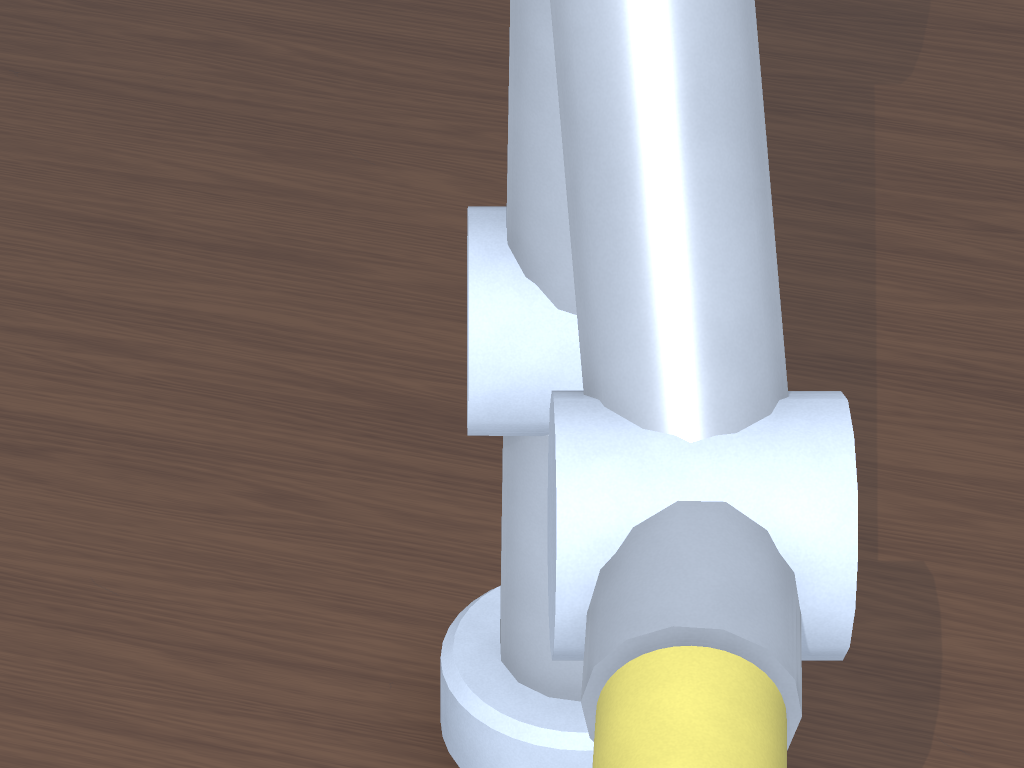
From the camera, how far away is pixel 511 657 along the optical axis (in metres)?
1.082

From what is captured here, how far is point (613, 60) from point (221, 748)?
0.349 m

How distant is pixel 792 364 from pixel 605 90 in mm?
455

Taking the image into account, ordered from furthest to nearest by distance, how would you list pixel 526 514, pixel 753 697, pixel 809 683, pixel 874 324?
1. pixel 874 324
2. pixel 809 683
3. pixel 526 514
4. pixel 753 697

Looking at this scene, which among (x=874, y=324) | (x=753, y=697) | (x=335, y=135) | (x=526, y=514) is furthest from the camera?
(x=335, y=135)

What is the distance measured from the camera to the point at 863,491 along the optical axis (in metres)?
1.227

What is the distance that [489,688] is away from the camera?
108.0 centimetres

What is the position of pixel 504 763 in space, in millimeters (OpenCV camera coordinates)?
(-2, 121, 1075)

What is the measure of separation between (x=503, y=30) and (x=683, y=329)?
2.213ft

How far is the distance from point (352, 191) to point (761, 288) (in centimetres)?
55.3

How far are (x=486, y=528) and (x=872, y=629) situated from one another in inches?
5.67

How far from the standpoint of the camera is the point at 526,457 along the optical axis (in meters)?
1.030

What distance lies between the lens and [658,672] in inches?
31.33

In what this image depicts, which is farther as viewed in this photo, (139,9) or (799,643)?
(139,9)

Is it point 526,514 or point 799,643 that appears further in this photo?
point 526,514

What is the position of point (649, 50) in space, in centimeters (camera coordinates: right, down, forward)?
(3.4, -8.4, 84.7)

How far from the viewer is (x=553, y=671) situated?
1.071 m

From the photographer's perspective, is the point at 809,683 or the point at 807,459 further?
the point at 809,683

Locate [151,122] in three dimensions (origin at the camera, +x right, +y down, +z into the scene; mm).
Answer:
(-153, -111, 1434)

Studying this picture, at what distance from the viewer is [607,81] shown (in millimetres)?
850

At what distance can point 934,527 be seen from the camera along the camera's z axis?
1210 mm

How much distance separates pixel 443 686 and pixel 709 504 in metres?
0.274

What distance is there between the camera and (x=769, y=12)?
4.988ft
